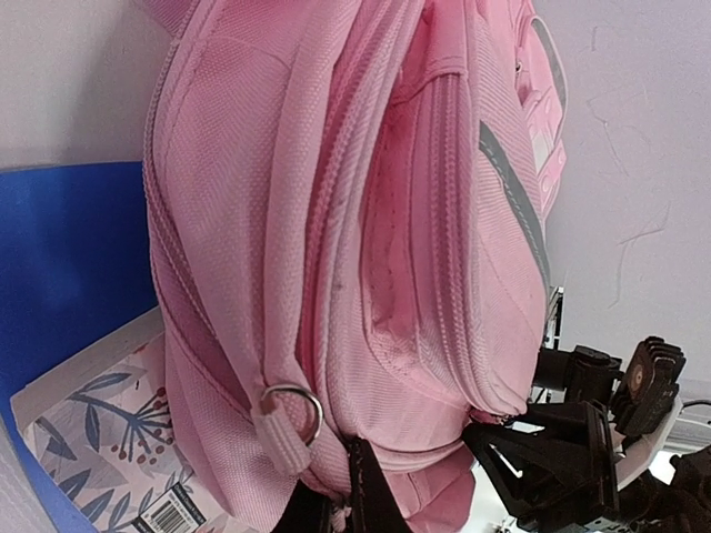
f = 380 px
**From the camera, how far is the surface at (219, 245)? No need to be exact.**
0.08 m or so.

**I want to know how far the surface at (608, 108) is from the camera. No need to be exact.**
It's about 0.48 m away.

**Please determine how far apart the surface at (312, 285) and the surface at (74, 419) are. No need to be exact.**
About 0.09 m apart.

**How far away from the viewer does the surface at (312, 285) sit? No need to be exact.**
0.08 m, roughly.

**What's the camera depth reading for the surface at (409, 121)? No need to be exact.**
Its depth is about 0.09 m.

